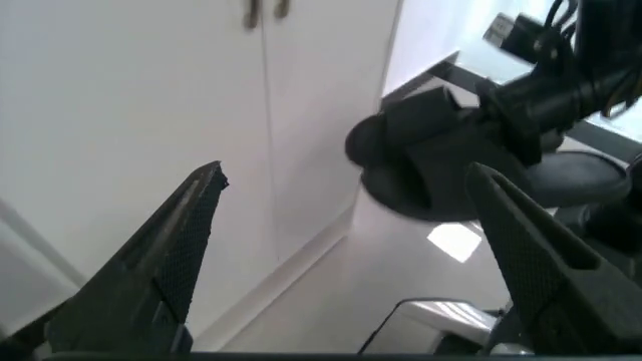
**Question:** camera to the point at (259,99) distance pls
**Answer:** around 44 cm

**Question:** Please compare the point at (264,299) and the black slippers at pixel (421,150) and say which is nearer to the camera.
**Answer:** the black slippers at pixel (421,150)

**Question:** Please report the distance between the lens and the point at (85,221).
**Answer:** around 33 cm

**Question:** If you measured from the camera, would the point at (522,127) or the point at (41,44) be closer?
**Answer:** the point at (41,44)

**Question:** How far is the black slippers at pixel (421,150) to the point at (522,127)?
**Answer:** around 10 cm

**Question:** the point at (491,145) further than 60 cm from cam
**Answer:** no

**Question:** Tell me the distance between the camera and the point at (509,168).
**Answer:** around 33 cm

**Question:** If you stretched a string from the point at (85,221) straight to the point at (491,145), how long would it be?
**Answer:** around 42 cm

